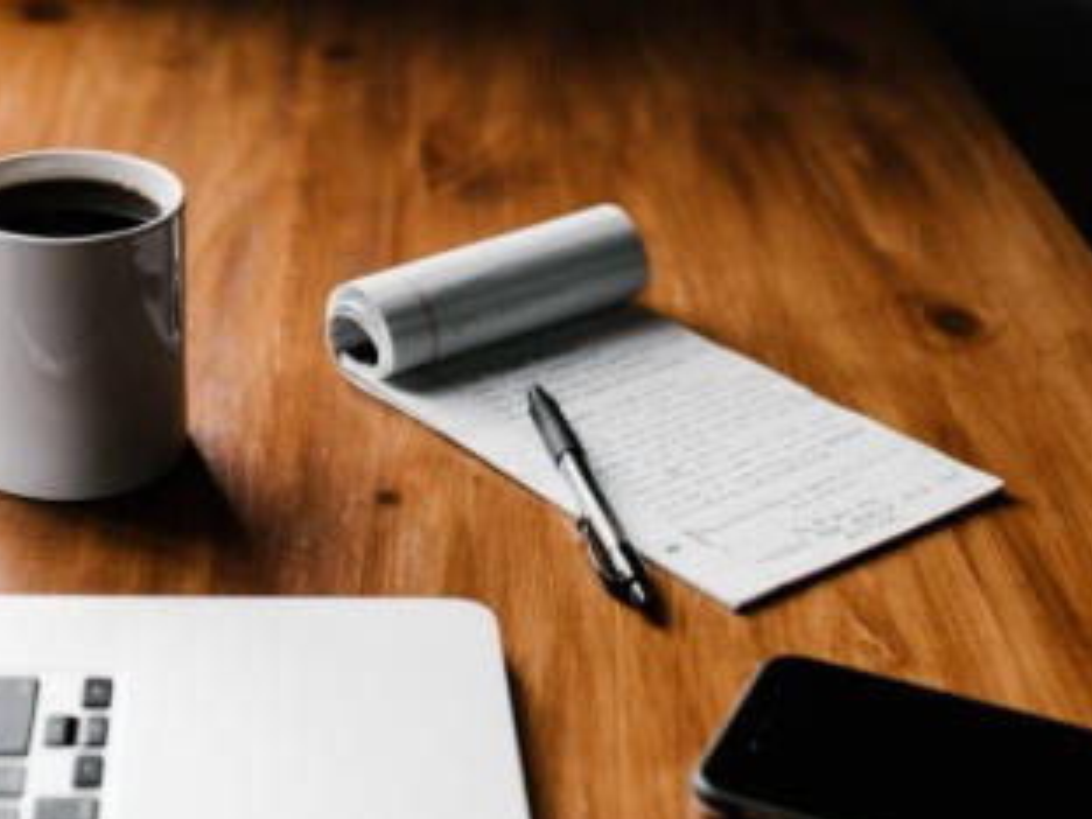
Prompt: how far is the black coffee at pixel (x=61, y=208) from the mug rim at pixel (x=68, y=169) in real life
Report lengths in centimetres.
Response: Somewhere around 1.5 cm.

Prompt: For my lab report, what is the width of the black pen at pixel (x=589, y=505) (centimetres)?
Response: I'd say 1.0 cm.

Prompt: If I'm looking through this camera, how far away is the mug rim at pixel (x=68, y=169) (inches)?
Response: The camera is 44.2 in from the mug rim at pixel (x=68, y=169).

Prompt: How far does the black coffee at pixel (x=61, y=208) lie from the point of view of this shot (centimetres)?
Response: I'd say 111.8 cm.

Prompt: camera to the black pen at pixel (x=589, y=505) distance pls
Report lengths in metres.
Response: 1.114 m, roughly.

